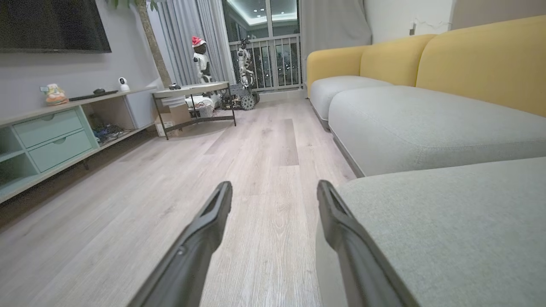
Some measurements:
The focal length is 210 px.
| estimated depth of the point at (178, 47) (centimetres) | 335 |
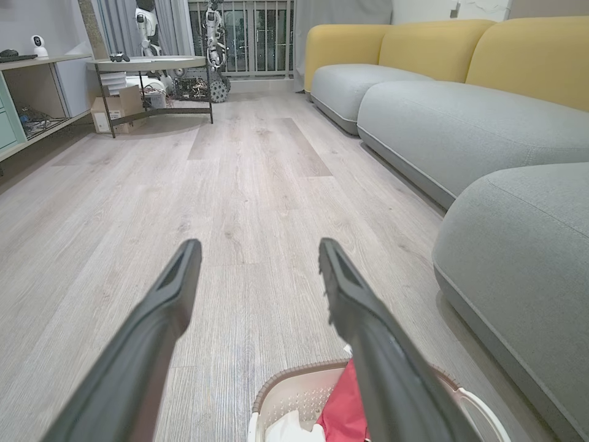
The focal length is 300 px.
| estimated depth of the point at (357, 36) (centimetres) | 264 |
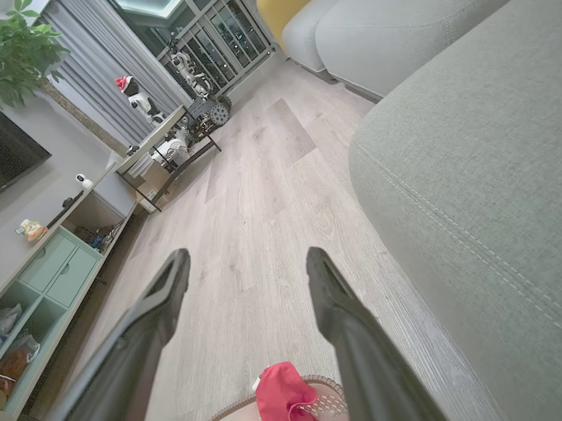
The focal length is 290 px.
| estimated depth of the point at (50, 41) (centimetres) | 270 |
